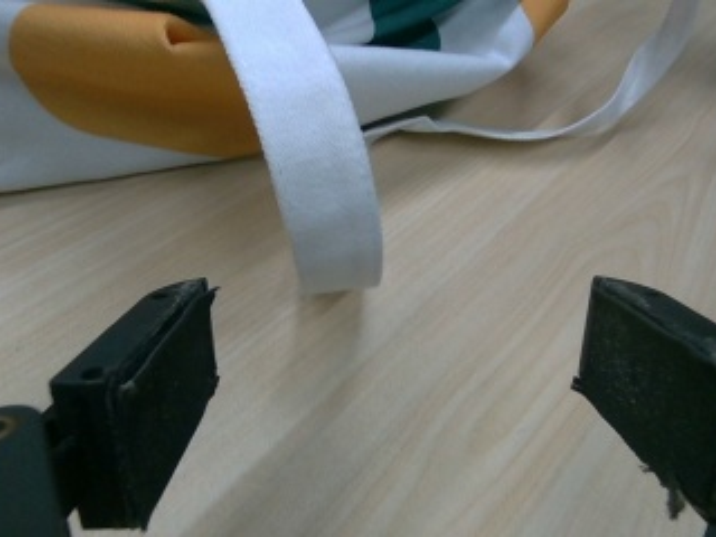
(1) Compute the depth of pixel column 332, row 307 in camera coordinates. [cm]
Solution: Around 17.1cm.
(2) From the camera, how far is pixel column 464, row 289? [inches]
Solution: Around 7.3in.
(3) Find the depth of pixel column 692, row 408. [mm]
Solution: Around 69mm.
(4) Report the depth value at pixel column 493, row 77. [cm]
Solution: Around 20.8cm.
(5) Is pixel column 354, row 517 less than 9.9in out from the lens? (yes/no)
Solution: Yes.
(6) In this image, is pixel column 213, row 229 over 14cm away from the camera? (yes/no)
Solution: Yes.
